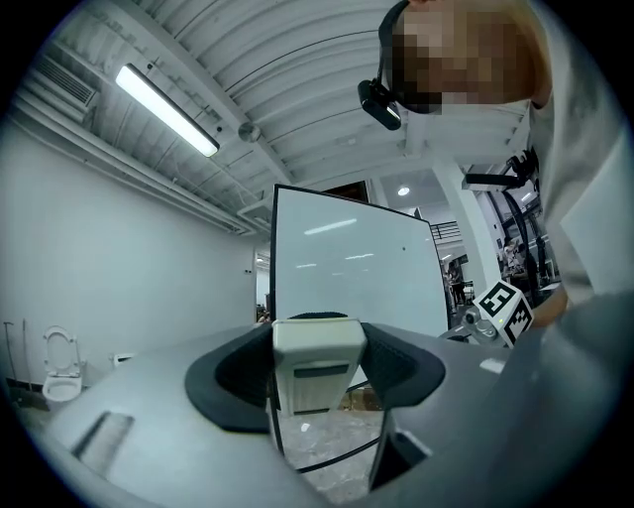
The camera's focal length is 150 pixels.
Question: Checking: how far is the surface at (265,243) from my camera right now?
Options: 3.7 m | 7.3 m
Answer: 3.7 m

Question: Tell me if the eraser near (318,362) is nearer to the camera than 0.1 m.
Options: No | Yes
Answer: Yes

Question: How big is the depth gap between the surface at (198,148) and the surface at (320,198)?
Options: 0.6 m | 2.3 m | 0.3 m | 1.2 m
Answer: 0.3 m

Question: how far away is the surface at (254,260) from the camera in this shot
Options: 6.8 m | 3.4 m
Answer: 3.4 m

